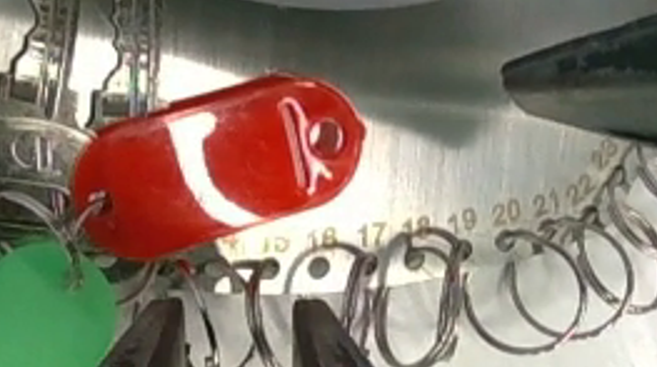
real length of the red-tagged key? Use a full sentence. The estimated length of the red-tagged key is 4.8 centimeters.
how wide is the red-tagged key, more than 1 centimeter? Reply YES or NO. YES
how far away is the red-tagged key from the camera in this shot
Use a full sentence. Relative to the camera, the red-tagged key sits at a depth of 15.4 centimeters.
